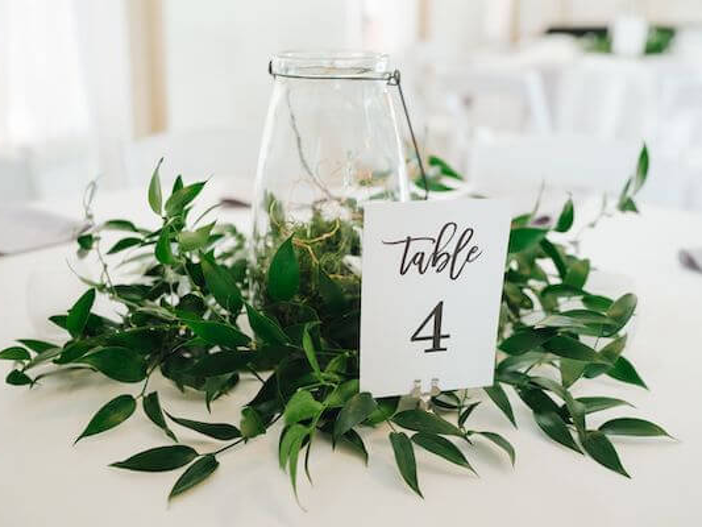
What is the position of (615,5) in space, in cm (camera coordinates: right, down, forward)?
(199, -194, 559)

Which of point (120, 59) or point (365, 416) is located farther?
point (120, 59)

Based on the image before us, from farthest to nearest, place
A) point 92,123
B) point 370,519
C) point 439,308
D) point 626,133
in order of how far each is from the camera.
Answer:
point 626,133
point 92,123
point 439,308
point 370,519

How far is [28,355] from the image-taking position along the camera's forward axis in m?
0.57

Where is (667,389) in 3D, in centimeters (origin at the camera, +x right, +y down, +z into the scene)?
(28, 11, 65)

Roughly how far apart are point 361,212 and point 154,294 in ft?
0.65

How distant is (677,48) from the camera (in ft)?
13.2

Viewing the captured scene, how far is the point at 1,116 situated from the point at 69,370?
1609 mm

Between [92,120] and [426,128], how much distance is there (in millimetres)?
1662

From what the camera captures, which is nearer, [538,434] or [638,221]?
[538,434]

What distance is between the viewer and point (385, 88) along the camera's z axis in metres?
0.63

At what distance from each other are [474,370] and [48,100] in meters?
1.87

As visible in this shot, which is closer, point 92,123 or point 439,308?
point 439,308

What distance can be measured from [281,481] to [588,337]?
0.32m

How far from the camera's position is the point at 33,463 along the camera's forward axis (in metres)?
0.51

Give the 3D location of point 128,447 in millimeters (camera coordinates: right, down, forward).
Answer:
(-162, 133, 532)

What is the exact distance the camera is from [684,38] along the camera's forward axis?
5.00 m

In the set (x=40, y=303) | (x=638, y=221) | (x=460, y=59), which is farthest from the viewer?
(x=460, y=59)

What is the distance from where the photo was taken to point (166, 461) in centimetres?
49

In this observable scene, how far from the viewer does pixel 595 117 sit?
9.89 ft

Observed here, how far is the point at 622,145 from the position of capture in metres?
1.52

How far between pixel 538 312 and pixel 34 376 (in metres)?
0.47

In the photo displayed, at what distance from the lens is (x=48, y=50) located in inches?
80.2
